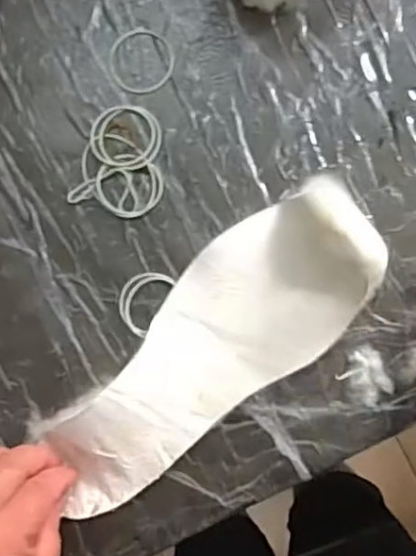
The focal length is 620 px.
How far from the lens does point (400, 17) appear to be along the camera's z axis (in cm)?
39.7

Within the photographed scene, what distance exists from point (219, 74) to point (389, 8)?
0.114m

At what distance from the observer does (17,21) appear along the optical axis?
411 millimetres

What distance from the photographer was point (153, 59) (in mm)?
407

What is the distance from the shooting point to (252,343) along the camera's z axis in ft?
1.283

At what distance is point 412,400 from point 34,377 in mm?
248

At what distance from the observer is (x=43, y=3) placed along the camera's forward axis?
1.344 ft

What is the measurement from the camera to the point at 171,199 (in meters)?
0.410

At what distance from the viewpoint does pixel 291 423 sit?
40.4 centimetres

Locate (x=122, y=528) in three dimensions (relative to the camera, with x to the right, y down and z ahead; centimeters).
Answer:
(-5.6, 16.3, 40.3)

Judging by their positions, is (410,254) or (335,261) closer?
(335,261)

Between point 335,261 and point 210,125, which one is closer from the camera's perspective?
point 335,261

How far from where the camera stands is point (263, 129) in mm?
406

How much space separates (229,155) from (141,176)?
0.193 feet

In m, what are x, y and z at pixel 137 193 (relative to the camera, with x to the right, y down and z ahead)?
(-0.046, -0.055, 0.408)

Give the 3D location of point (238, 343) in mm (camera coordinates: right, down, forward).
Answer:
(19, 41, 392)

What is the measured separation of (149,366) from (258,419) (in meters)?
0.080

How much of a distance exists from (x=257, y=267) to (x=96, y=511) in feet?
0.610

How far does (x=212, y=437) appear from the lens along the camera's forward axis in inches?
15.89

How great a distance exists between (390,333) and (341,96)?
156 mm

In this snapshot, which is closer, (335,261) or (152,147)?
(335,261)
